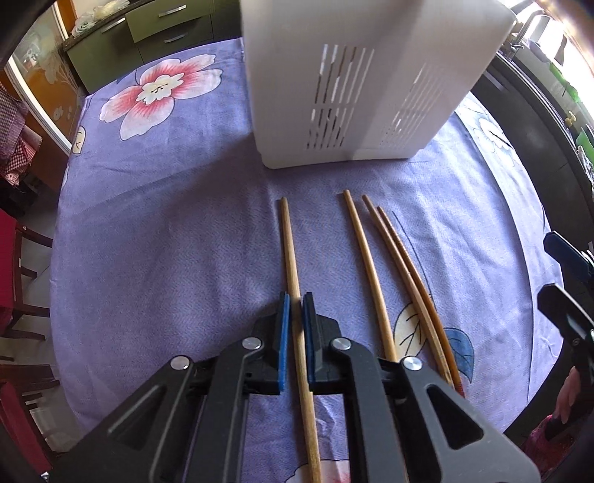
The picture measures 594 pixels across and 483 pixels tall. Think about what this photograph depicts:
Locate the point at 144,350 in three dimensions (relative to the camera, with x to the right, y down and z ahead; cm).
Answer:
(-9.7, 6.9, 11.2)

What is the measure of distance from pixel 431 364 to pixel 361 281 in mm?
82

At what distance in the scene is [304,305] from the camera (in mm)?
108

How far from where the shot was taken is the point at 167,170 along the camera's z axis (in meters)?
0.15

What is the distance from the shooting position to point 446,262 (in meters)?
0.14

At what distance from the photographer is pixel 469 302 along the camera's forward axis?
13.6 cm

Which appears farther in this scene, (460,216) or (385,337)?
(460,216)

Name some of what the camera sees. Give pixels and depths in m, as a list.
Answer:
- pale wooden chopstick [291,256]: 0.135 m
- white slotted utensil holder [356,82]: 0.088 m

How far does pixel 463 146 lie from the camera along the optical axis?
0.19 meters

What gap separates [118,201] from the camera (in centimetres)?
14.2

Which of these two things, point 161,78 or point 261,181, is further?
point 161,78

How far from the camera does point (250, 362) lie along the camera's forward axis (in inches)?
2.89

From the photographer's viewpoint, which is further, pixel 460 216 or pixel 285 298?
pixel 460 216

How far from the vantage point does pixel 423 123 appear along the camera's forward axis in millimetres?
122

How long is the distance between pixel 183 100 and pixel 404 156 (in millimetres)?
220

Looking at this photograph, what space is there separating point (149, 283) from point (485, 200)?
0.30m

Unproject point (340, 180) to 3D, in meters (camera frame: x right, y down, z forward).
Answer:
(0.033, -0.046, 0.158)

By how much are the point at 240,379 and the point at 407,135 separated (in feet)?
0.56
